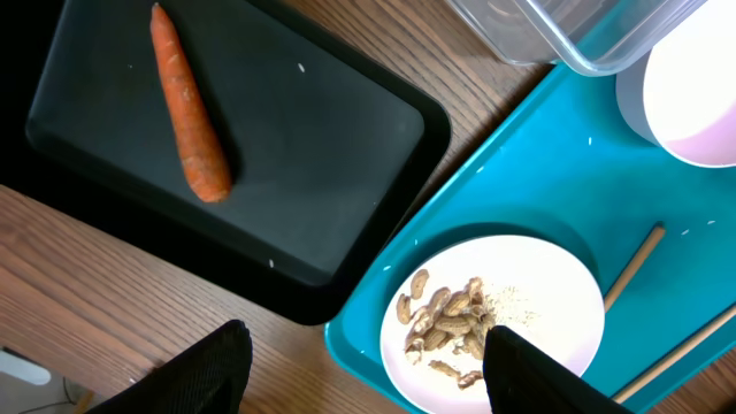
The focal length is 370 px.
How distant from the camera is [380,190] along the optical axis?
286 mm

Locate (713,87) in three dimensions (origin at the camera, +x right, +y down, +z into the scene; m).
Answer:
(0.244, -0.085, 0.263)

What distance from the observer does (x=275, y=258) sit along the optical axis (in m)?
0.301

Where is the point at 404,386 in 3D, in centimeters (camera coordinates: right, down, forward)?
(3.1, 15.7, 32.7)

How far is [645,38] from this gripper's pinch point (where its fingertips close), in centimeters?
17.6

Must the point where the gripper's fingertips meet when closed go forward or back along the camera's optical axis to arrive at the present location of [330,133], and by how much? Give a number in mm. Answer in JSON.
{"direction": "forward", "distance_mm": 176}

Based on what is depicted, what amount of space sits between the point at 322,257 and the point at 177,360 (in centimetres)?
23.3

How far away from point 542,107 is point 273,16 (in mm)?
198

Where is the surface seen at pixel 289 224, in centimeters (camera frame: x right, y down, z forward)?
(-6.2, 1.3, 29.2)

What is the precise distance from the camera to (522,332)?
0.319m

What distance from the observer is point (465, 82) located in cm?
26.6

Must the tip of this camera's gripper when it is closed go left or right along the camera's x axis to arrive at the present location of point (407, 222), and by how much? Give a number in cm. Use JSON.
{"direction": "right", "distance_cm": 3.1}

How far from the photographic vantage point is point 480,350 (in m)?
0.302

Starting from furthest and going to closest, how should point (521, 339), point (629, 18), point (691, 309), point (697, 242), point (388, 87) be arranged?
point (691, 309), point (697, 242), point (388, 87), point (629, 18), point (521, 339)

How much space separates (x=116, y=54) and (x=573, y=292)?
38.5cm

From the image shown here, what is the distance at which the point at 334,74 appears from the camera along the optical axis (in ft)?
0.846

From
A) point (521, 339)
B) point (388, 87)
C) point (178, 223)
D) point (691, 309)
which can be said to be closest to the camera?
point (521, 339)

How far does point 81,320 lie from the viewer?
0.317 meters

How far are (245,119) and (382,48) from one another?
10.8cm

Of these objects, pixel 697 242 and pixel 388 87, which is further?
pixel 697 242

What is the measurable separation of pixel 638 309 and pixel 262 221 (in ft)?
1.098

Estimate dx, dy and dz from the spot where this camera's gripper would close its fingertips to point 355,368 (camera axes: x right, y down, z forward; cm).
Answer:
(-1.0, 10.6, 22.9)

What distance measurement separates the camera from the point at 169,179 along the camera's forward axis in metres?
0.277

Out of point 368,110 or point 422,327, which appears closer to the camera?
point 368,110

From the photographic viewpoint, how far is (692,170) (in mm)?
289

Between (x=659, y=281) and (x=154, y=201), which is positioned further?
(x=659, y=281)

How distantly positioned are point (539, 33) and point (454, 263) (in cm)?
18.5
